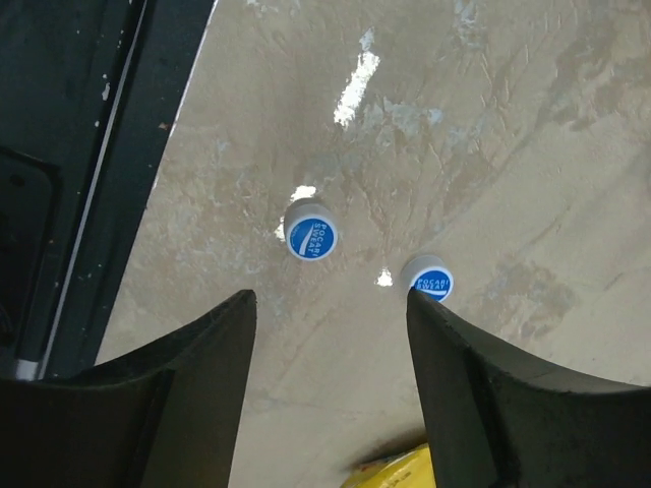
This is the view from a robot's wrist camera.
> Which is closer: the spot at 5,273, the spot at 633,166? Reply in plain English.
Of the spot at 5,273 and the spot at 633,166, the lower depth value goes to the spot at 5,273.
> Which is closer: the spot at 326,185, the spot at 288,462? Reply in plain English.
Of the spot at 326,185 and the spot at 288,462, the lower depth value goes to the spot at 326,185.
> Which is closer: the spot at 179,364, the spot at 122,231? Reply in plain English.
Of the spot at 179,364 and the spot at 122,231, the lower depth value goes to the spot at 179,364.
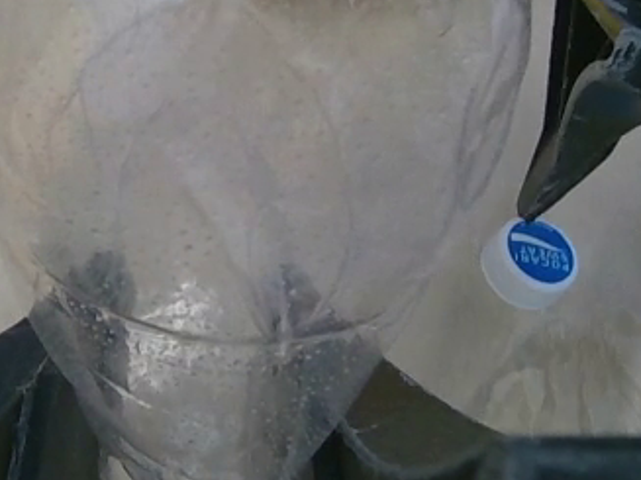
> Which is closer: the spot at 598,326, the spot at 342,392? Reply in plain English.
Of the spot at 598,326 and the spot at 342,392, the lower depth value goes to the spot at 342,392.
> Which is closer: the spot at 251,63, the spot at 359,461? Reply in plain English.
Of the spot at 251,63 and the spot at 359,461, the lower depth value goes to the spot at 359,461.
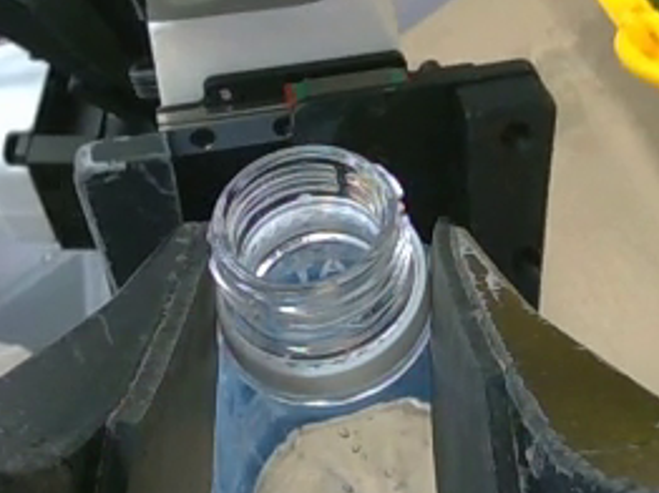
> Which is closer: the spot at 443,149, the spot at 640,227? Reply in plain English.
Of the spot at 443,149 and the spot at 640,227, the lower depth value goes to the spot at 443,149.
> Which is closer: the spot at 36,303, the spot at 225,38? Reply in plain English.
Of the spot at 36,303 and the spot at 225,38, the lower depth value goes to the spot at 225,38.
